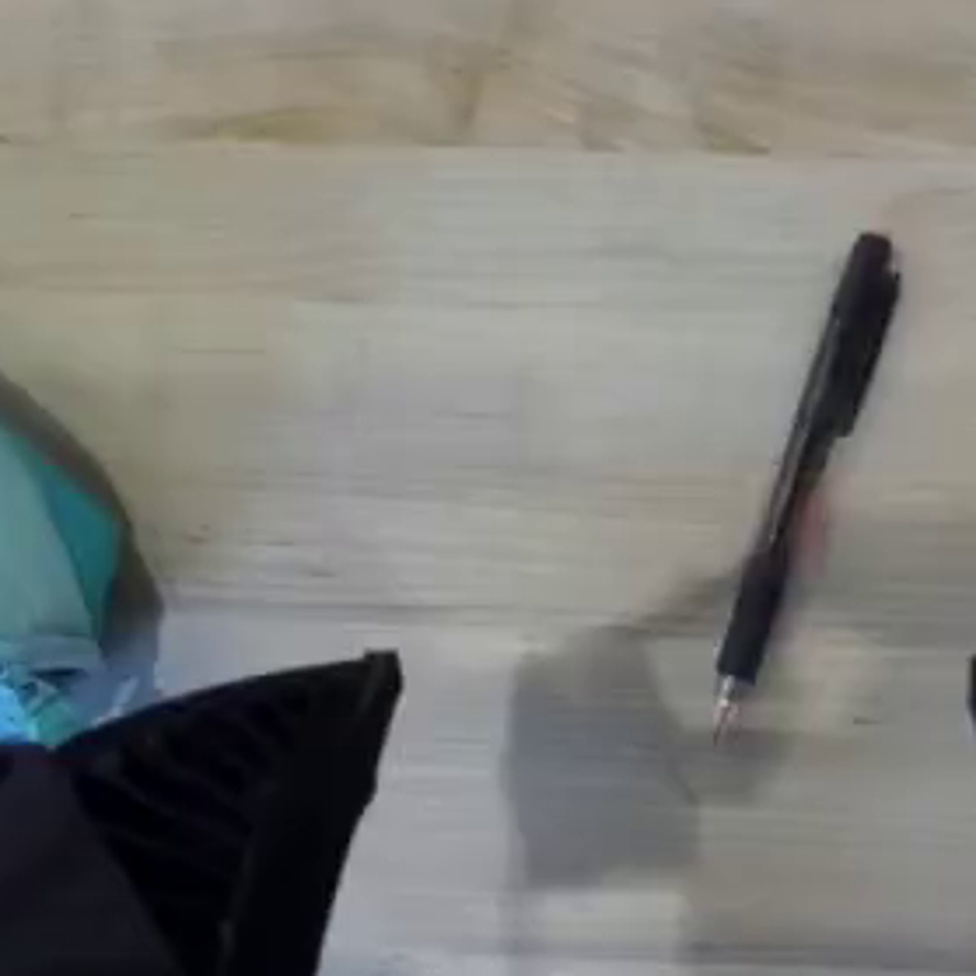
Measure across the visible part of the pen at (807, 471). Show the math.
True size ≈ 14.2 cm
Opposite edges: (723, 727), (885, 239)
Size in the image = sqrt((885 - 723)^2 + (727 - 239)^2) = 514 px
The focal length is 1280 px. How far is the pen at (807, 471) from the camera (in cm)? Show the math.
Depth = focal length * true size / size in the image = 1280 * 14.2 / 514 = 35.4 cm
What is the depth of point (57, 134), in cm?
37.2
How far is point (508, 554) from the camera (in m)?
0.36
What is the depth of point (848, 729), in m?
0.36
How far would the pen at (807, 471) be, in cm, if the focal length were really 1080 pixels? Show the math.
Depth = focal length * true size / size in the image = 1080 * 14.2 / 514 = 29.8 cm
